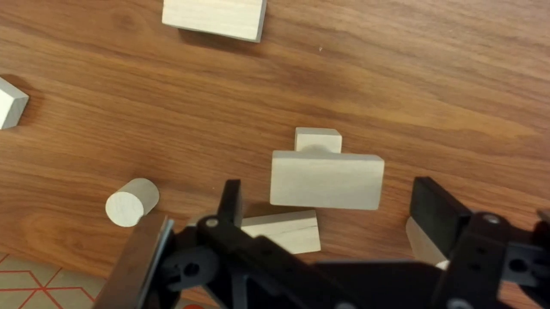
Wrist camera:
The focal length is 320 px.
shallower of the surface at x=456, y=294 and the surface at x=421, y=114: The surface at x=456, y=294.
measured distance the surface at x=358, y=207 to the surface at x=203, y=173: 134 millimetres.
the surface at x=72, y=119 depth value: 258 millimetres.
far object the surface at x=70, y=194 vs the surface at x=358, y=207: The surface at x=70, y=194.
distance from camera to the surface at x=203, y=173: 263 millimetres.
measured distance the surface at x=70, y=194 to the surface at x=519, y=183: 371 millimetres.
